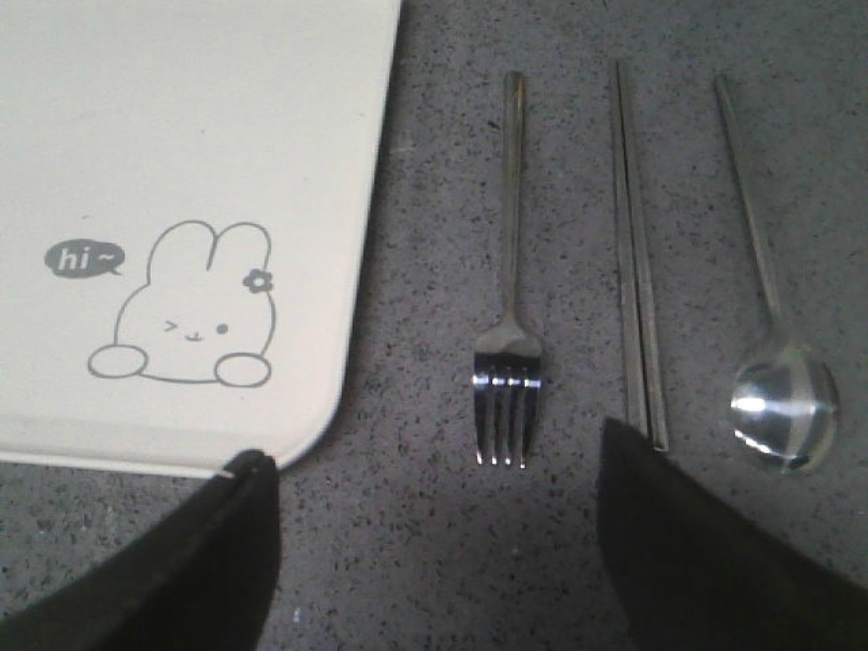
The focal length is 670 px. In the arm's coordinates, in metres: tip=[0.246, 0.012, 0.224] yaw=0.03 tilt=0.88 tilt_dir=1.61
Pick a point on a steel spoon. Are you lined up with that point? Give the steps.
Steel spoon: pixel (784, 393)
Where the gripper would land if it went straight down: (451, 585)
Gap right in the image ≈ 0.120 m
Gap up in the image ≈ 0.061 m
Image right, in the arm's axes = (cos(yaw), sin(yaw)) = (cos(0.03), sin(0.03)) = (1.000, 0.030)
Image up, in the arm's axes = (-sin(yaw), cos(yaw)) = (-0.030, 1.000)
Move = gap right * image right + gap up * image up = 0.120 * (1.000, 0.030) + 0.061 * (-0.030, 1.000) = (0.118, 0.065) m
New position = tip + move = (0.246, 0.012) + (0.118, 0.065) = (0.364, 0.077) m
Distance to move = sqrt(0.118^2 + 0.065^2) = 0.135 m
Lined up (within 0.02 m)? 0.135 >= 0.02, so no
